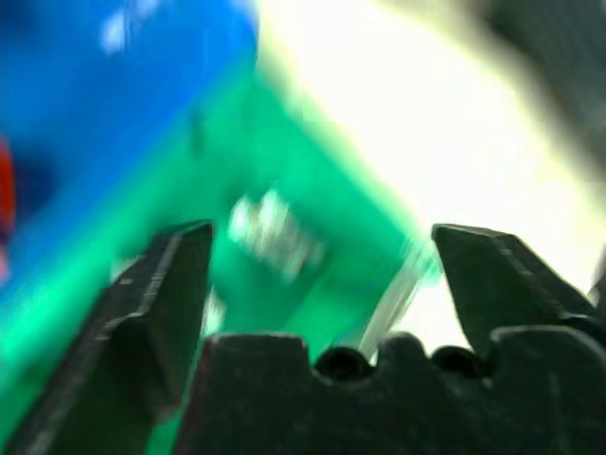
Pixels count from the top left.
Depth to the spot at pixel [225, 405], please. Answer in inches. About 1.7 in.
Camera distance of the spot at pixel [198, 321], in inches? About 3.3 in.
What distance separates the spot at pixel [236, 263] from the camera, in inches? About 7.4 in.
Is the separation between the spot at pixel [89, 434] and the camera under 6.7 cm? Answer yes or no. Yes.
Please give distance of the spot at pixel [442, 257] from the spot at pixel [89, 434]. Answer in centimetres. About 8.4 cm.
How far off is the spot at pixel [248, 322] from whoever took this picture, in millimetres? About 189 mm.
